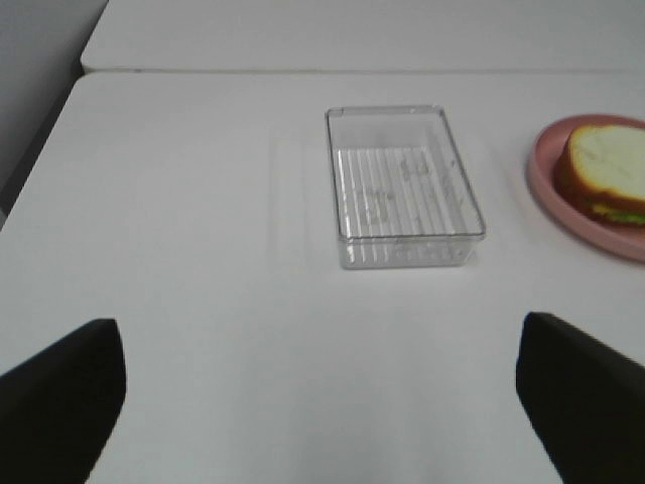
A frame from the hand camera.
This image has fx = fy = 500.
**depth from camera for the surface at 522,67
Use inches. Return JSON.**
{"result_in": 27.9}

**How far does the camera sit from the surface at 543,431? Use inches. Return JSON.**
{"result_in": 4.3}

**distance from camera to the surface at 484,341? Use inches. Return JSON.**
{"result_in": 16.5}

**What's the length of the vector from the surface at 186,448 to the surface at 398,21? Use inches. Return JSON.**
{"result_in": 26.9}

**What is the distance between the camera and the surface at 630,177? Use inches. Return JSON.**
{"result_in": 19.7}

**Could you tell me how far apart the surface at 522,67 and the surface at 543,431 really are? Use inches. Return JSON.**
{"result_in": 27.3}

**Need the closer of the surface at 641,203 and the surface at 186,448 to the camera. Return JSON.**
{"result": "surface at 186,448"}

**How far from the camera would you say the surface at 398,21 is? Use inches. Return JSON.**
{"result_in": 31.3}

